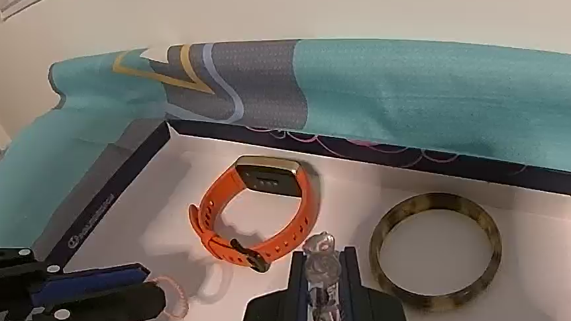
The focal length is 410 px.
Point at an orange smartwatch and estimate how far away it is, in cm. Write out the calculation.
Pixel: (275, 175)
Edge pixels: (214, 256), (303, 167)
Size in the image = √((303 − 214)² + (256 − 167)²) = 126 px
Real size ≈ 6.7 cm
Depth = focal length × real size ÷ size in the image = 410 × 6.7 ÷ 126 = 21.8 cm
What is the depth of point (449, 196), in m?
0.19
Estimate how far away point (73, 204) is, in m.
0.29
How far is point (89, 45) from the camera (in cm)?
43.7
